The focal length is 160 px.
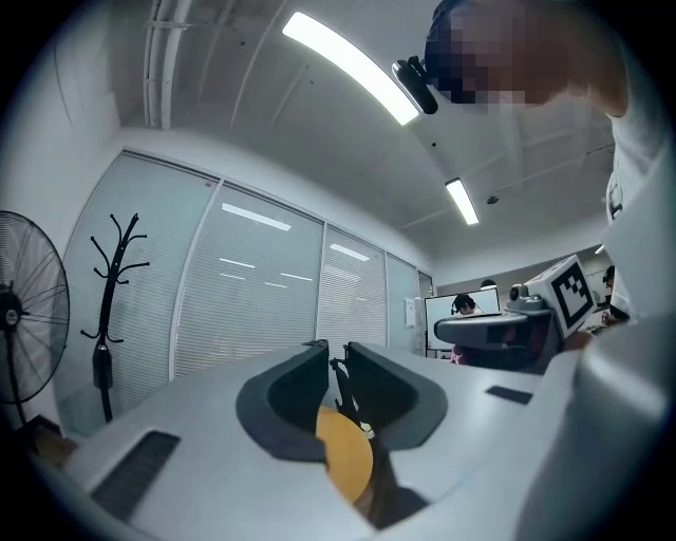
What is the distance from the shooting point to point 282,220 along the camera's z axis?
4.547 ft

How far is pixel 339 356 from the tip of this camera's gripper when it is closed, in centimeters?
150.7

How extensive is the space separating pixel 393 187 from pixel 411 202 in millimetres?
576

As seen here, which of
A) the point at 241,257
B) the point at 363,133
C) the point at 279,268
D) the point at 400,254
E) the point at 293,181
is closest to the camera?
the point at 241,257

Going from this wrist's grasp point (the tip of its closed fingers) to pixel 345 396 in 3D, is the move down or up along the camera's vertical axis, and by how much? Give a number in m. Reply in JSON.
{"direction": "down", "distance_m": 0.777}

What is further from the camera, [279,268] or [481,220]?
[481,220]

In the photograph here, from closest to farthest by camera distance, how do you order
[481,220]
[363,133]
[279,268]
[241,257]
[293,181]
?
[241,257], [279,268], [293,181], [363,133], [481,220]

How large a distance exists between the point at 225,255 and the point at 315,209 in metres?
1.01

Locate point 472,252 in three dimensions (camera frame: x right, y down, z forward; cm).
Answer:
(307.3, -37.3, 298.4)

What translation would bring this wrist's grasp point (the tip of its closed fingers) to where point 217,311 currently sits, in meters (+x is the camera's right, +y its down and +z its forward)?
(-0.826, 0.237, 0.795)

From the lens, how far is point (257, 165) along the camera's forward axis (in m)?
1.30

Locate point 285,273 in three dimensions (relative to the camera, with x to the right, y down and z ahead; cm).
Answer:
(-44.0, 4.1, 129.8)

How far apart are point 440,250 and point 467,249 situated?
0.63 m

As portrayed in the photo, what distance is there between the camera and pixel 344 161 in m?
2.13

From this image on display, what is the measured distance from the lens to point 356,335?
158.6cm

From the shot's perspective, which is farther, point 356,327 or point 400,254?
point 400,254

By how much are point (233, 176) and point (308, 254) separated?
0.98m

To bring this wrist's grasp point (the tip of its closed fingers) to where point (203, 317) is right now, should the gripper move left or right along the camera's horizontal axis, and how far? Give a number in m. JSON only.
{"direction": "left", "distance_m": 0.893}

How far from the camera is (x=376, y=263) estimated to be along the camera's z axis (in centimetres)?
211.6

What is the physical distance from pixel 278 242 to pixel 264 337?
2.560 ft

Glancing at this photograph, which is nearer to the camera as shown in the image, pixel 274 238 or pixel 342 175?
pixel 274 238

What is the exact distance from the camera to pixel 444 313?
2268 mm

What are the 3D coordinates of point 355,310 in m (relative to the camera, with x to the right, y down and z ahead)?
(0.187, 0.449, 1.665)

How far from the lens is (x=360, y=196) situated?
2.30 metres

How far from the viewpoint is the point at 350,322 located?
1.58 meters

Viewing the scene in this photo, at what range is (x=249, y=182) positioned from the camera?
122.0 cm

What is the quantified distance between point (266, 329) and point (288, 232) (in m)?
0.84
